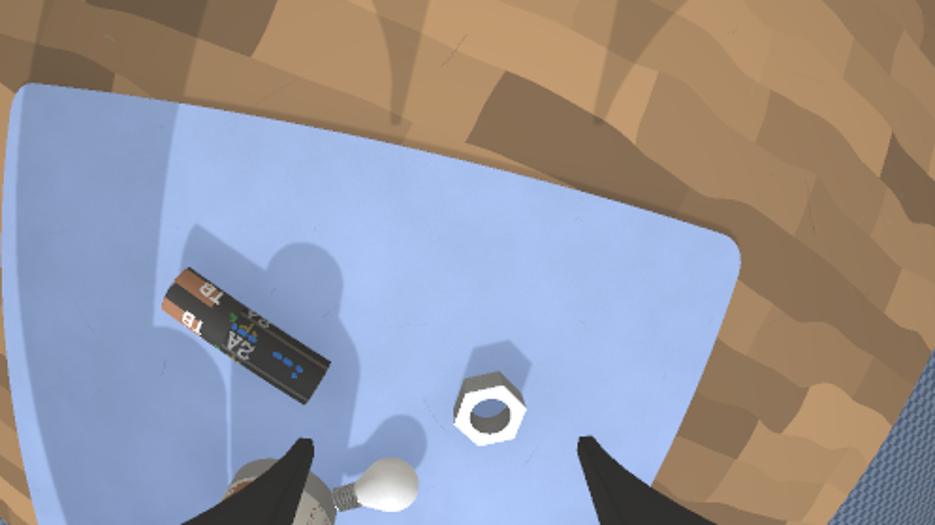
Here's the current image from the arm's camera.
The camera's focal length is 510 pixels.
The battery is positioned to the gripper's left.
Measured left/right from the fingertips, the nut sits 2 cm right.
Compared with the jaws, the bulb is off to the left.
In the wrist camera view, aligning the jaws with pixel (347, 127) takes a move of 4 cm left and 8 cm up.
